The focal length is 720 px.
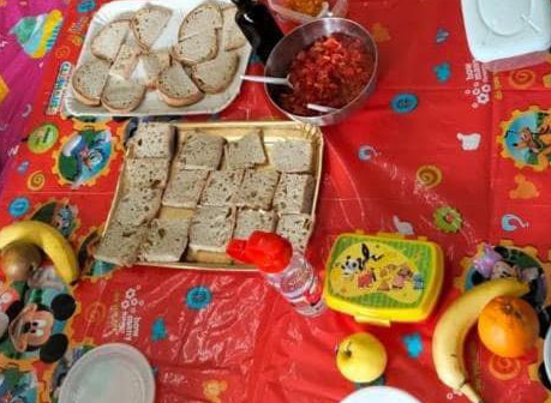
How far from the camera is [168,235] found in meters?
1.22

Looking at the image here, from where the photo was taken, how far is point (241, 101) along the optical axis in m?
1.33

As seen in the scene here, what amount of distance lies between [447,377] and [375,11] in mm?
675

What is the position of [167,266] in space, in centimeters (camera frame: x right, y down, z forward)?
(-18, 11, 120)

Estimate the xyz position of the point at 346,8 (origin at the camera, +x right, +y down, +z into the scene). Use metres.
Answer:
(0.13, -0.36, 1.31)

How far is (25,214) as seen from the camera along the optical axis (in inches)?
54.3

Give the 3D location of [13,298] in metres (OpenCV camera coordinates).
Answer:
(-0.47, 0.17, 1.28)

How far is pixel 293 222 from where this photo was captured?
1153 mm

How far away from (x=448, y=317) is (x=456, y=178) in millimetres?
238

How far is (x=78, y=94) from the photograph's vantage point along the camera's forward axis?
1445mm

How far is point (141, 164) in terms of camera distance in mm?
1305

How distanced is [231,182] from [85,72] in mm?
452

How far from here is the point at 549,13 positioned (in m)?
1.09

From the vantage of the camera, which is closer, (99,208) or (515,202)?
(515,202)

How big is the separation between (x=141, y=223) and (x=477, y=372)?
24.1 inches

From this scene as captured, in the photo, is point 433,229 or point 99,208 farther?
point 99,208

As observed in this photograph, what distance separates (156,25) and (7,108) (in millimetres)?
386

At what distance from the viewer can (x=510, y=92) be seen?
3.71 ft

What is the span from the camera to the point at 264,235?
98 cm

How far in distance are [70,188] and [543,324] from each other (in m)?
0.87
